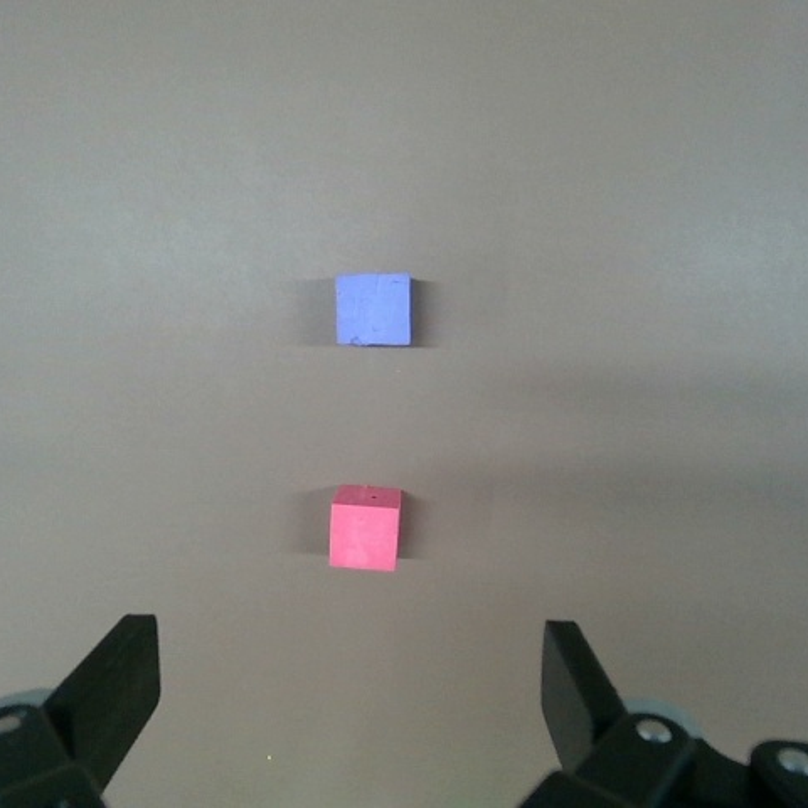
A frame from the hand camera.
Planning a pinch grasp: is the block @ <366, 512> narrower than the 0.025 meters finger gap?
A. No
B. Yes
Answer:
A
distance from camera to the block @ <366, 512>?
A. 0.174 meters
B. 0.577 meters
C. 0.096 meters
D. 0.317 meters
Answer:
B
